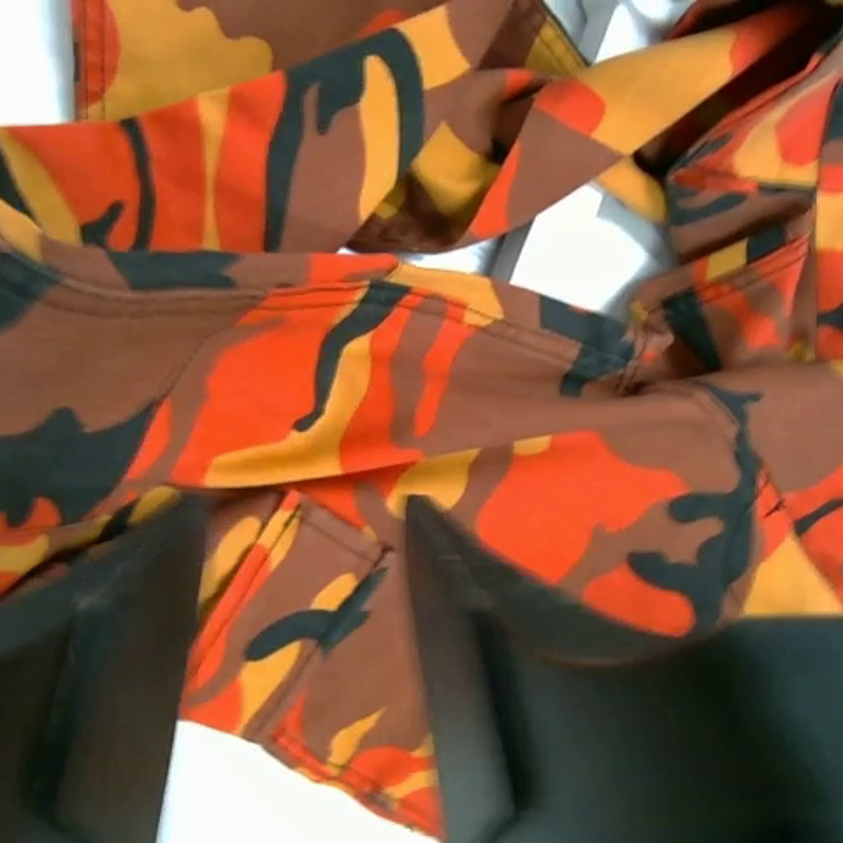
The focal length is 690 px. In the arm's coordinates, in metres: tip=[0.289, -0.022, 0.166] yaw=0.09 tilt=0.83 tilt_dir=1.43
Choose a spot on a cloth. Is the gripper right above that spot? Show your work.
Cloth: at (62, 408)
Spot straight below the gripper: (245, 450)
Offset right in the image ≈ -0.061 m
Offset up in the image ≈ 0.018 m
Image right, in the arm's axes = (cos(yaw), sin(yaw)) = (cos(0.09), sin(0.09)) = (0.996, 0.090)
Image up, in the arm's axes = (-sin(yaw), cos(yaw)) = (-0.090, 0.996)
Move = offset right · image right + offset up · image up = -0.061 · (0.996, 0.090) + 0.018 · (-0.090, 0.996) = (-0.062, 0.012) m
New position = tip + move = (0.289, -0.022) + (-0.062, 0.012) = (0.227, -0.010) m
Distance to move = √((-0.062)² + 0.012²) = 0.063 m
Lined up (within 0.02 m)? 0.063 ≥ 0.02, so no
